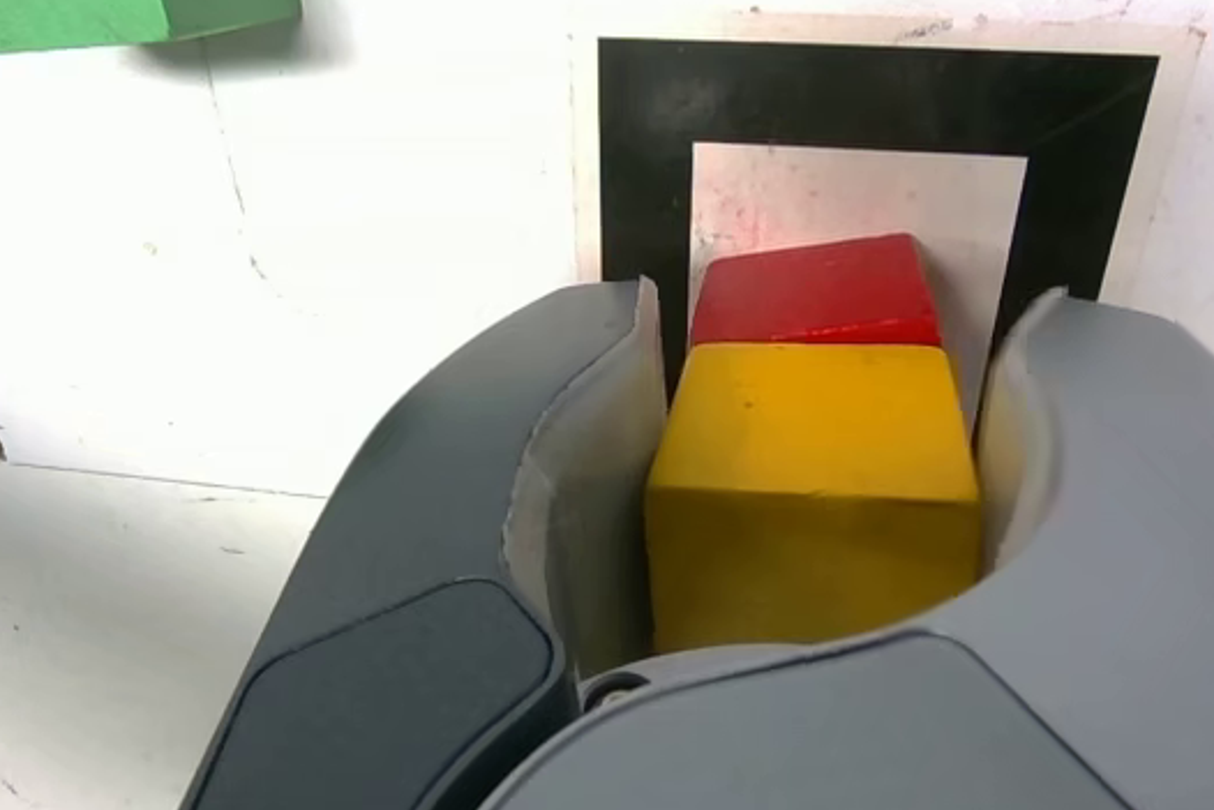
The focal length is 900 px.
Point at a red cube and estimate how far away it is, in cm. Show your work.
Location: (855, 291)
Edges: (702, 289), (926, 289)
Span in pixels = 926 − 702 = 224 px
Physical span ≈ 4.0 cm
Depth = focal length × physical span ÷ span in pixels = 900 × 4.0 ÷ 224 = 16.1 cm
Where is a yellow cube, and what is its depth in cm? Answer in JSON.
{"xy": [813, 501], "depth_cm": 10.7}
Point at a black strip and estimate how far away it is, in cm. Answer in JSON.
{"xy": [1065, 114], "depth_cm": 15.9}
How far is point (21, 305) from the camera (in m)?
0.212
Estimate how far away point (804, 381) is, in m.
0.129
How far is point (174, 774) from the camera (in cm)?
29.0
